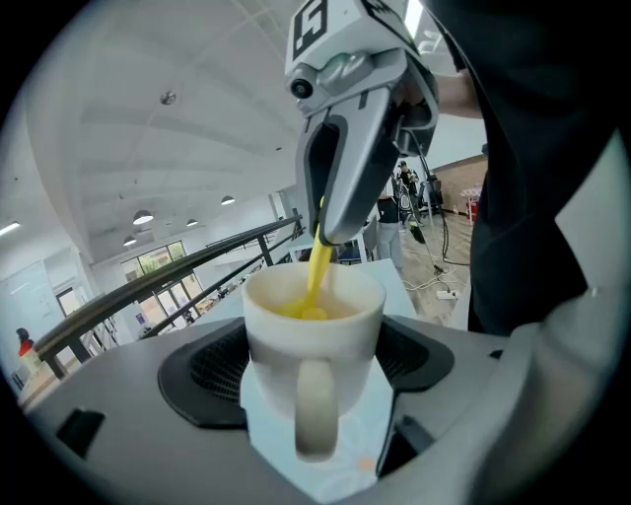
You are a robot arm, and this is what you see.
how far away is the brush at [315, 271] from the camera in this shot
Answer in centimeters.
9.8
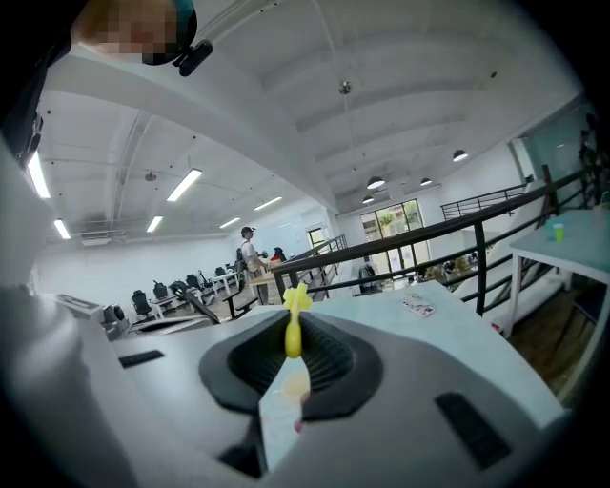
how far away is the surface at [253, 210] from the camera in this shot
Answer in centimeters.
586.5
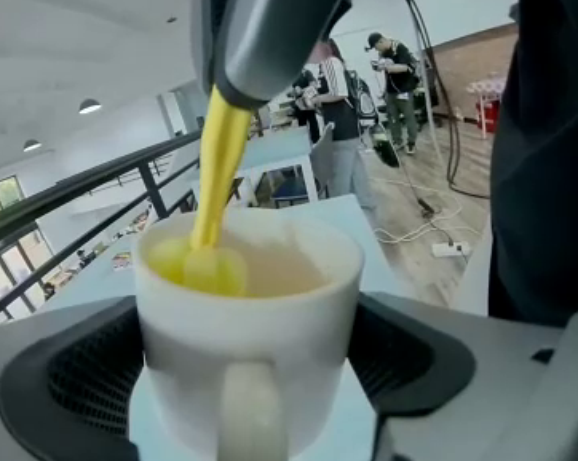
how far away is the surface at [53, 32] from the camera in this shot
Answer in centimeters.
191.8
